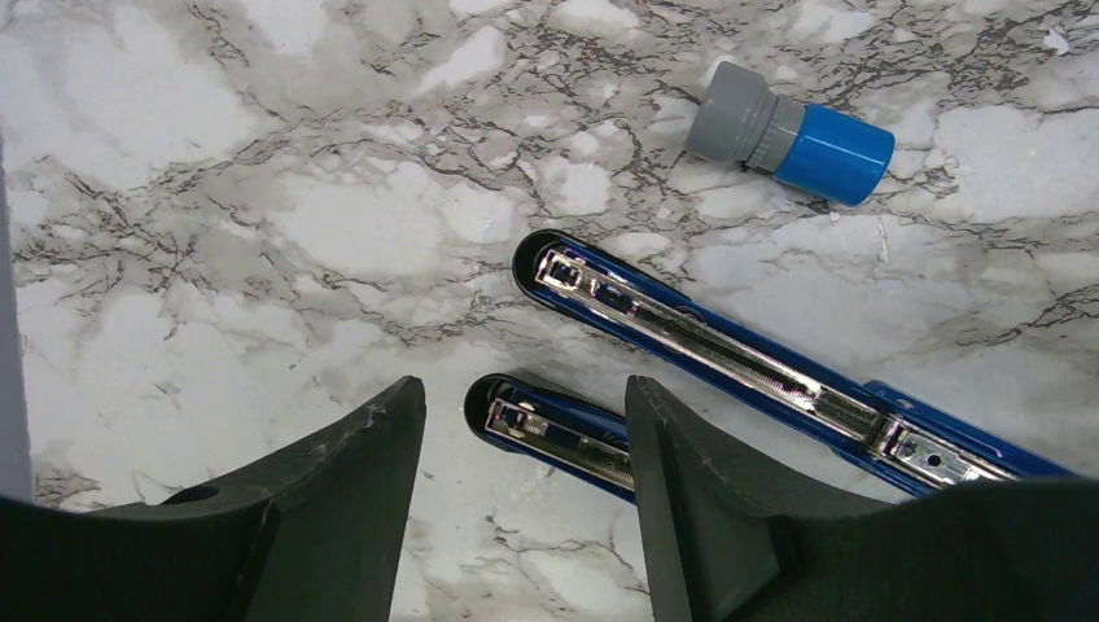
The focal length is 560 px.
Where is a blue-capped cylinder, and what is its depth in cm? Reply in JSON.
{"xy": [826, 152], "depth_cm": 18.5}
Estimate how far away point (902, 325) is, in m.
0.21
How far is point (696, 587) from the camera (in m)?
0.08
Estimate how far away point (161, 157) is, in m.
0.26
